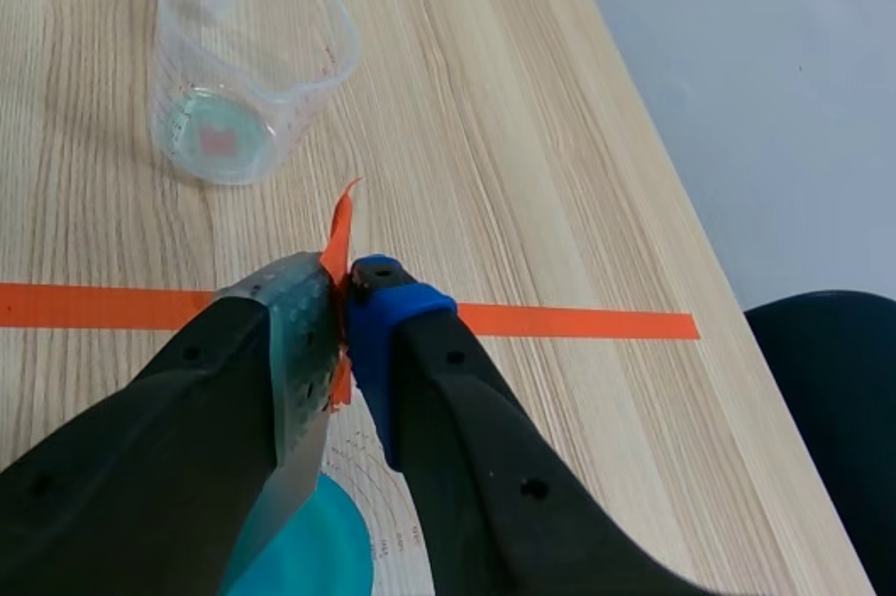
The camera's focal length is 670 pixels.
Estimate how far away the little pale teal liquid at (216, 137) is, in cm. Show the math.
True size ~ 4.8 cm
Edge pixels: (170, 122), (270, 155)
Size in the image = sqrt((270 - 170)**2 + (155 - 122)**2) = 105 px
Distance = focal length * true size / size in the image = 670 * 4.8 / 105 = 30.6 cm
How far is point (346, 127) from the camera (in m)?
0.41
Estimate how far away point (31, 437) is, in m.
0.25
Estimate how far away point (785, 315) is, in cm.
52.0
